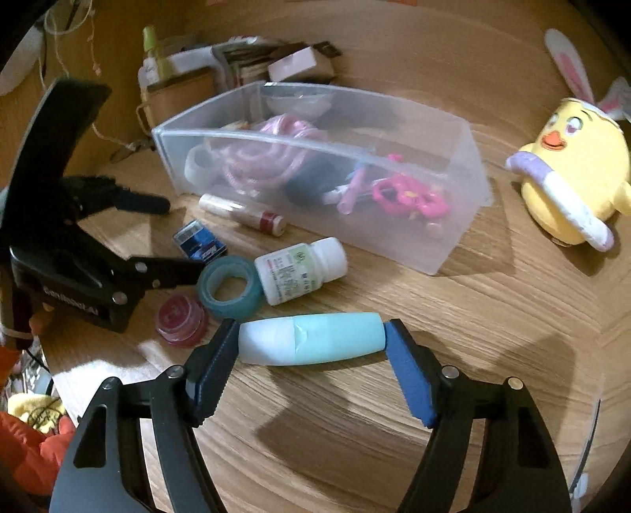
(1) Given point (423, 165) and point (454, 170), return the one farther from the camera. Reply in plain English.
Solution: Between point (423, 165) and point (454, 170), the one lying at greater depth is point (423, 165).
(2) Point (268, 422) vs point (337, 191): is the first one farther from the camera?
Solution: no
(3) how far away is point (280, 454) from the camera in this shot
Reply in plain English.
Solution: The z-distance from the camera to point (280, 454) is 9.2 centimeters.
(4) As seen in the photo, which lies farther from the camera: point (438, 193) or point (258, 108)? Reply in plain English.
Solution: From the camera's viewpoint, the farther of point (438, 193) and point (258, 108) is point (258, 108).
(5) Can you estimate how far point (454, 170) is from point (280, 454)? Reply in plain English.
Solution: As the crow flies, point (280, 454) to point (454, 170) is 25.1 centimeters.
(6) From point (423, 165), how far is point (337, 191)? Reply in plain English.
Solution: As the crow flies, point (423, 165) to point (337, 191) is 16.2 centimeters.
